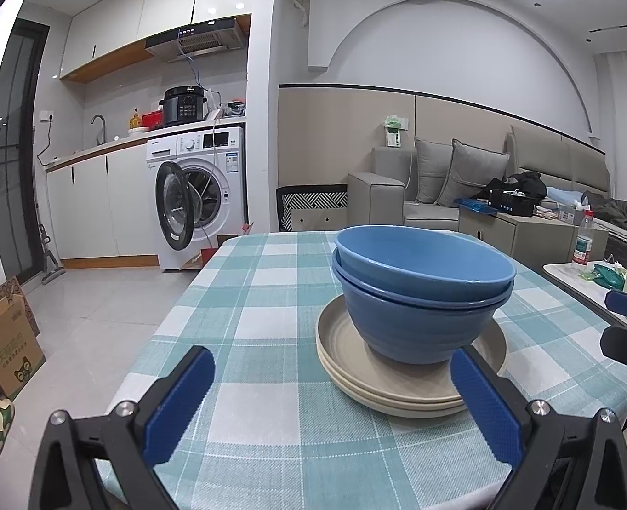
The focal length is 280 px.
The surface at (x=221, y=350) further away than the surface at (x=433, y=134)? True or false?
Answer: False.
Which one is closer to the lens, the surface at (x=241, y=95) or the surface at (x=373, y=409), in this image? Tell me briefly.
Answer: The closer one is the surface at (x=373, y=409).
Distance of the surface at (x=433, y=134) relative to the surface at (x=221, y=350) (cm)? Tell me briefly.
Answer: Straight line: 217.2cm.
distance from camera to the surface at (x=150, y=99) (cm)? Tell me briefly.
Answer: Roughly 177.2cm from the viewpoint.
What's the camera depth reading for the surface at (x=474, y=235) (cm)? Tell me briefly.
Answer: The camera is 104.2cm from the surface at (x=474, y=235).
